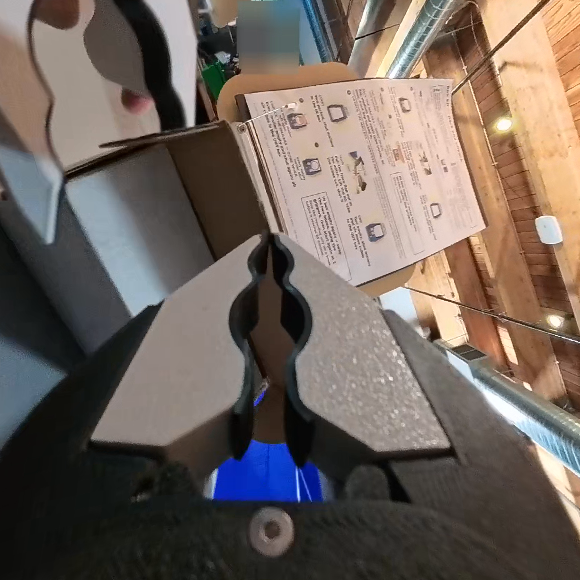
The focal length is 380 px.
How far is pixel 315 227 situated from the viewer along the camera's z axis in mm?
508

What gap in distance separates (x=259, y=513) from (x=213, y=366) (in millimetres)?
31

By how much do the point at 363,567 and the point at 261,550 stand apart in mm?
13

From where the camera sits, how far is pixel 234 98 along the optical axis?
470 millimetres

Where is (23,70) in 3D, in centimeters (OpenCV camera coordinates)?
(-8.1, -6.7, 10.7)

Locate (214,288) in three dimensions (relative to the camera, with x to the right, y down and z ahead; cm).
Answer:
(-2.1, -0.1, 10.1)

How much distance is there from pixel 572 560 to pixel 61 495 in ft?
0.24

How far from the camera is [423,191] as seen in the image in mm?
616

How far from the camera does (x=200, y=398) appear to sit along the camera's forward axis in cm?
7.2

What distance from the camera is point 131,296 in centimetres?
16.5

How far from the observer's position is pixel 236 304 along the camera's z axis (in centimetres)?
9.8

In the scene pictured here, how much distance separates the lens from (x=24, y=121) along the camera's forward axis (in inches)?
4.39

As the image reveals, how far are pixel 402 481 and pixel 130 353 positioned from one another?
5.7 cm

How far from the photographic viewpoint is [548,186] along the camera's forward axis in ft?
10.78

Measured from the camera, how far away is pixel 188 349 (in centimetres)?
8.2

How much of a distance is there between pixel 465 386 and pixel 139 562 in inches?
2.46

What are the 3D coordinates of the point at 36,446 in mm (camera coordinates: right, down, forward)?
(-43, 26, 63)
